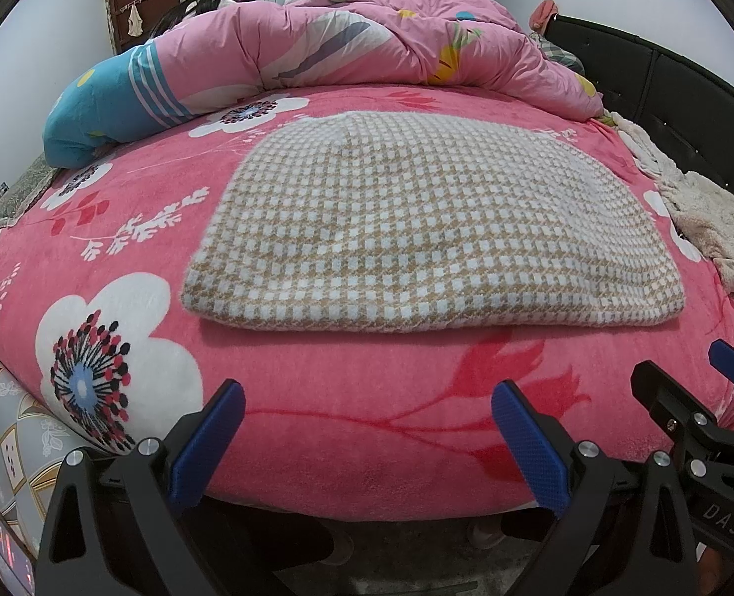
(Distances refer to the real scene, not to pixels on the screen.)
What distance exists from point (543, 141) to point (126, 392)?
481 mm

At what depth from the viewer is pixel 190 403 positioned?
0.547 feet

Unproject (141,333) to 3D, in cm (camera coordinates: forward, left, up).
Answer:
(18.8, 17.5, -2.7)

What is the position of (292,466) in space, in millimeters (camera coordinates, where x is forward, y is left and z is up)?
(157, 44, -100)

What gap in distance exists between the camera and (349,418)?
169 mm

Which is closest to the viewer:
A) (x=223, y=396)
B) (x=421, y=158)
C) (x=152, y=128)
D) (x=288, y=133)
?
(x=223, y=396)

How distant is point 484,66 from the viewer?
55.7 centimetres

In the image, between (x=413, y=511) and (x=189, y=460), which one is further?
(x=413, y=511)

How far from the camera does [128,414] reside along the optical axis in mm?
158

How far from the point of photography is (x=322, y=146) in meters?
0.26

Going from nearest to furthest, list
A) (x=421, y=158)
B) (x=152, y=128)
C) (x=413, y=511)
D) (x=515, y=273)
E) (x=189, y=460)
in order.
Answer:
(x=189, y=460)
(x=413, y=511)
(x=515, y=273)
(x=421, y=158)
(x=152, y=128)

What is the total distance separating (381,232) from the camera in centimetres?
21.3

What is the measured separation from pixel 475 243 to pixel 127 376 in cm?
27.1

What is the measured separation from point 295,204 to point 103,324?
0.654 ft

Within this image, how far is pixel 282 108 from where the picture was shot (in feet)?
1.66

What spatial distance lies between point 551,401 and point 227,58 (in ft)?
2.52

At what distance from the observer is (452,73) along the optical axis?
1.901ft

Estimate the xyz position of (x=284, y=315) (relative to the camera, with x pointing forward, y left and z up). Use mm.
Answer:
(186, 52, -11)

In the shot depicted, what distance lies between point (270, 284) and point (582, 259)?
24.0cm

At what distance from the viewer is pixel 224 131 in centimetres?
45.6

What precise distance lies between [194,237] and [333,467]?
9.16 inches

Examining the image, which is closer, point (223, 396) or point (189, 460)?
point (189, 460)

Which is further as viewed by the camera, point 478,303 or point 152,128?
point 152,128
